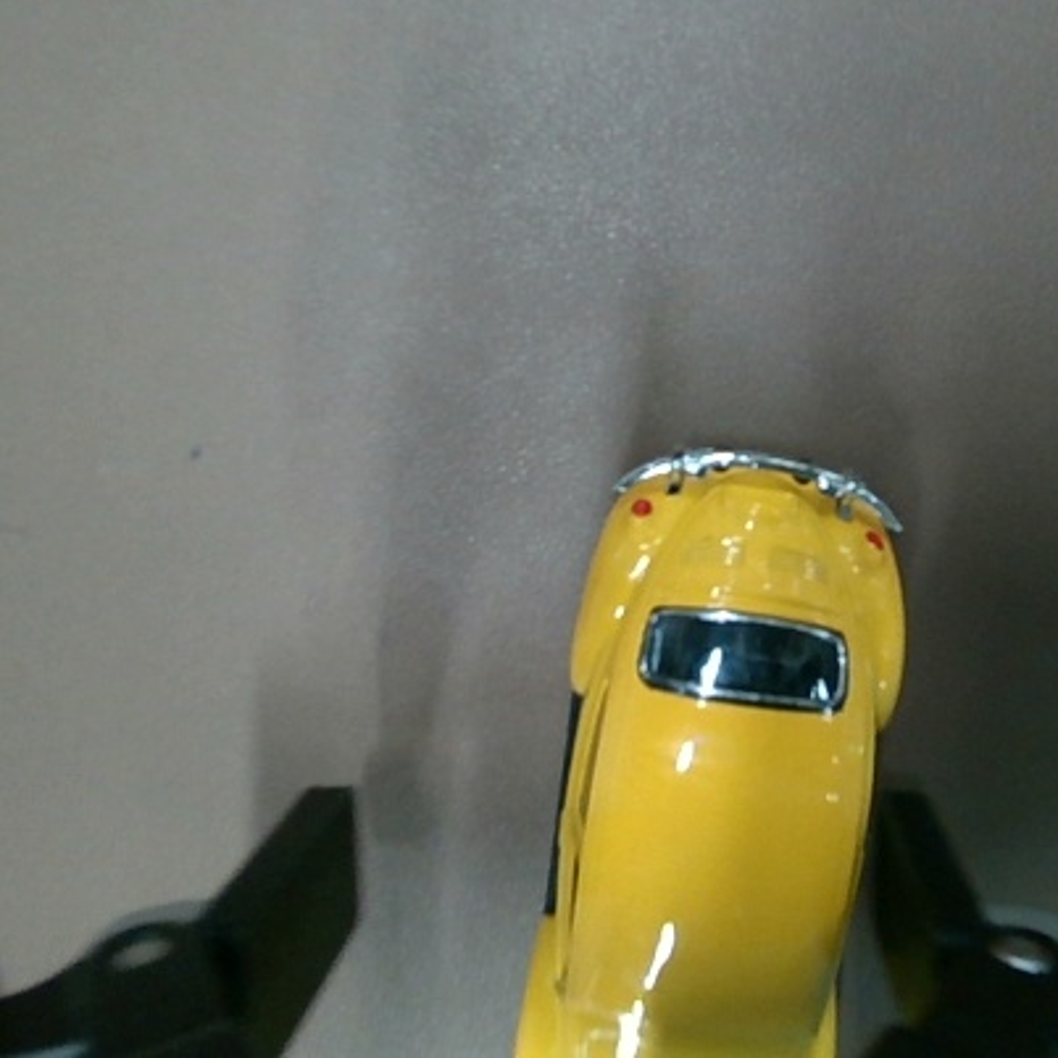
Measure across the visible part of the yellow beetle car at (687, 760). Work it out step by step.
True size: about 3.8 cm
Edges: (569, 744), (869, 787)
Size in pixels = sqrt((869 - 569)^2 + (787 - 744)^2) = 303 px
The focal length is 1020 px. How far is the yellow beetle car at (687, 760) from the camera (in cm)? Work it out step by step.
Depth = focal length * true size / size in pixels = 1020 * 3.8 / 303 = 12.8 cm
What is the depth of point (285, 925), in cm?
12.7
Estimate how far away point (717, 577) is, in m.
0.126
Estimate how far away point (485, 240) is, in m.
0.150
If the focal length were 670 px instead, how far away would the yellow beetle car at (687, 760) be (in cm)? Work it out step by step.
Depth = focal length * true size / size in pixels = 670 * 3.8 / 303 = 8.4 cm
